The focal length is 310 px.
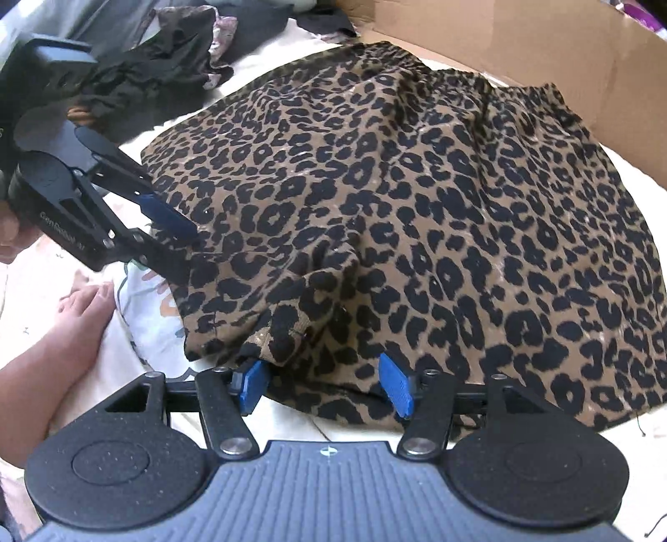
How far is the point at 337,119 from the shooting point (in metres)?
0.288

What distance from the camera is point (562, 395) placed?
14.9 centimetres

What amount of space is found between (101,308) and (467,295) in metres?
0.304

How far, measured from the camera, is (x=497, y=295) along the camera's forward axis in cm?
18.5

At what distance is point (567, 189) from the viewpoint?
0.744ft

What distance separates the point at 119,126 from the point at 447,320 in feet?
1.642

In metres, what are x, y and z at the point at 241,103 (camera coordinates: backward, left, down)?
(-0.345, 0.119, -0.238)

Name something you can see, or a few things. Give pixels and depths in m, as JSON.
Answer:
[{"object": "white sheet", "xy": [138, 317], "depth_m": 0.215}]

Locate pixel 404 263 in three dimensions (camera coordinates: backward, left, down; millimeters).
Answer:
(-202, -49, -13)

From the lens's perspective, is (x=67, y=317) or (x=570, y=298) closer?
(x=570, y=298)

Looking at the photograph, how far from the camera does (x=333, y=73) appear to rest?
1.130 feet

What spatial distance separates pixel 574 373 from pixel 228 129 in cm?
41.7

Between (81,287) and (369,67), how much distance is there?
0.442 metres

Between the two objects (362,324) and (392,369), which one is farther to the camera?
(362,324)

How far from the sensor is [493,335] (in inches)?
6.95

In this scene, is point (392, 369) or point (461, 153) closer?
point (392, 369)

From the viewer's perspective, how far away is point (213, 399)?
0.072m

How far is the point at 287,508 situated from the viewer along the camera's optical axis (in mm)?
40
